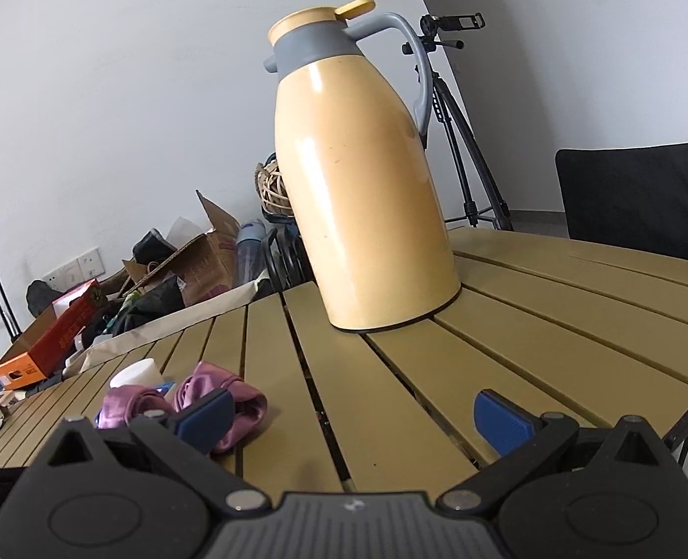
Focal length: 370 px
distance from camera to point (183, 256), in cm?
74.0cm

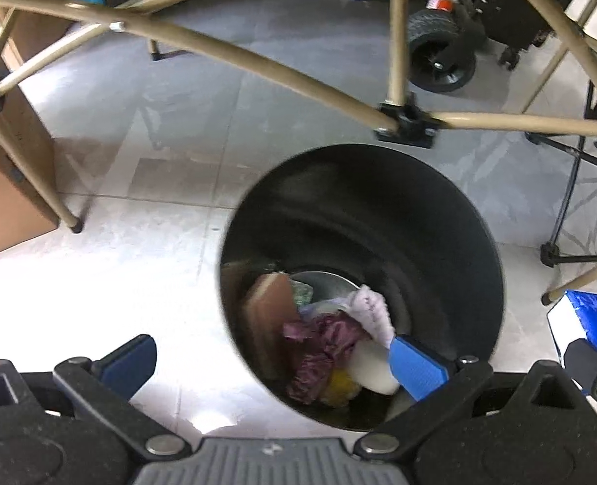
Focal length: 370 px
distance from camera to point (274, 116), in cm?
63.7cm

